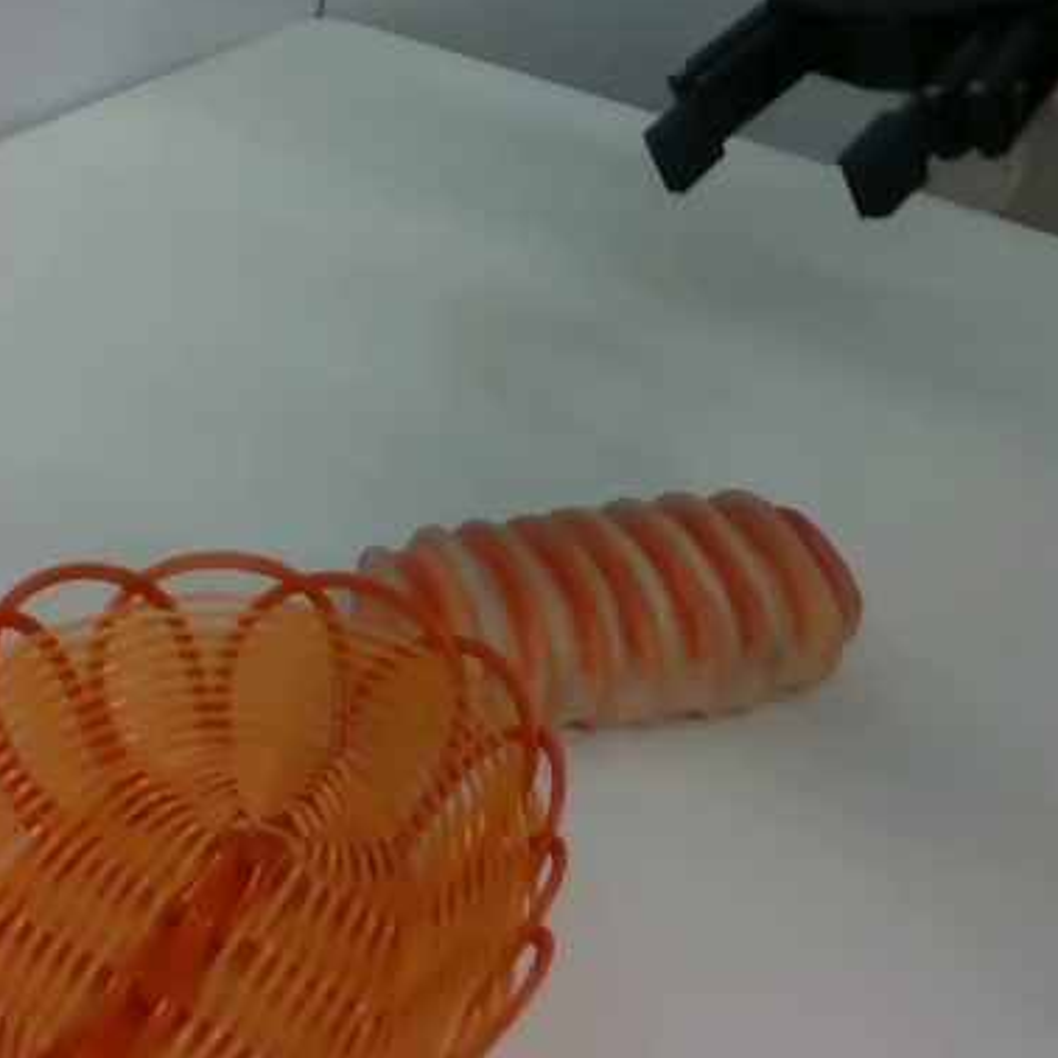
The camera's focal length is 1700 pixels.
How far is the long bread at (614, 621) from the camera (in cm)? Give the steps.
True size ≈ 5.5 cm
Edges: (601, 508), (627, 727)
Size in pixels = √((627 - 601)² + (727 - 508)²) = 221 px
Distance = focal length × true size / size in pixels = 1700 × 5.5 / 221 = 42.3 cm
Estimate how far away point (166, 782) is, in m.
0.359
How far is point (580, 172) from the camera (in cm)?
75.1
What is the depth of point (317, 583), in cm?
37.2
